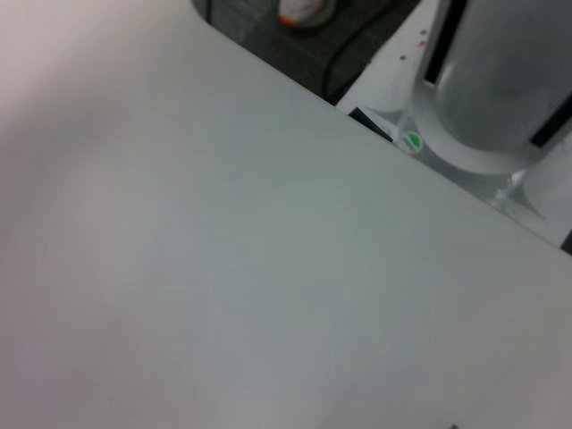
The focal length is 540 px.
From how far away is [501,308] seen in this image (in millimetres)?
282

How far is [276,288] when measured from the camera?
0.966 feet

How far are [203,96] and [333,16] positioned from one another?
1374 mm

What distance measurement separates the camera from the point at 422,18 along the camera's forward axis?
76.4 cm

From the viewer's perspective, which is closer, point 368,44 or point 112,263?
point 112,263

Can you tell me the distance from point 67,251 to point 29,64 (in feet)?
0.417

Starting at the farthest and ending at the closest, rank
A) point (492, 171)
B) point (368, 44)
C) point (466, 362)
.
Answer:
point (368, 44) → point (492, 171) → point (466, 362)

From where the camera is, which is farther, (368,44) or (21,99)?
(368,44)

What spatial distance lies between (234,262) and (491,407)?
0.149 m

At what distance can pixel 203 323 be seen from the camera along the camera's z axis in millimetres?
292

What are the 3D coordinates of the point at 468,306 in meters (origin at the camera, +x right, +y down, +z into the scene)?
(0.098, 0.046, 0.284)

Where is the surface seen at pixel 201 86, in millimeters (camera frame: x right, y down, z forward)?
(-48, -80, 332)

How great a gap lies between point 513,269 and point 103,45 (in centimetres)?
27.7

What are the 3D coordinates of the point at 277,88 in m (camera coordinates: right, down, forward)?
(-0.001, -0.077, 0.328)

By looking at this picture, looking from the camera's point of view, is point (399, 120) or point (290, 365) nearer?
point (290, 365)

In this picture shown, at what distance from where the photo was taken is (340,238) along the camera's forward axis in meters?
0.300

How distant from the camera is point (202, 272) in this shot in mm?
300

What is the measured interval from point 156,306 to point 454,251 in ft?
0.534

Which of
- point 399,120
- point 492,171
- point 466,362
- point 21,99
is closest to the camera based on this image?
point 466,362

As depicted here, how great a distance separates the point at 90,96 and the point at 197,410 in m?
0.196

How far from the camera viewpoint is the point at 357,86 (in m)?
0.752

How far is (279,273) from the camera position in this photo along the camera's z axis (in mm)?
296

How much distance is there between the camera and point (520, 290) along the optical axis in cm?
28.4
